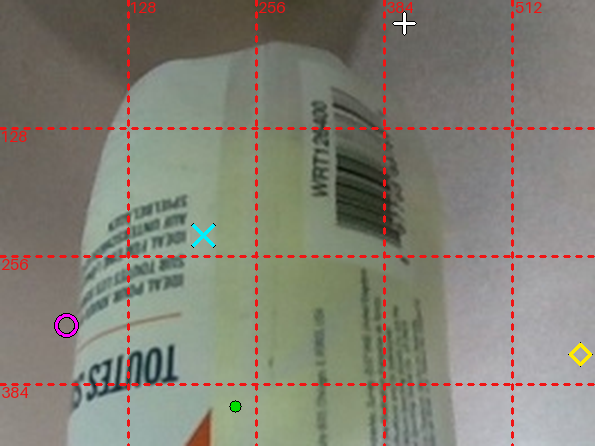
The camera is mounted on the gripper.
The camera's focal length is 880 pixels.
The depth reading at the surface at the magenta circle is 31 centimetres.
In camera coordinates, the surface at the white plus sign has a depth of 20 centimetres.
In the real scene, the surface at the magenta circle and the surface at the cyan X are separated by 19 centimetres, point to point.
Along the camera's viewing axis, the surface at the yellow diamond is 33 centimetres out.
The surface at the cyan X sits 13 centimetres from the camera.
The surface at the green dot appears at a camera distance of 12 centimetres.
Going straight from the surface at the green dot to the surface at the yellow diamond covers 24 centimetres.
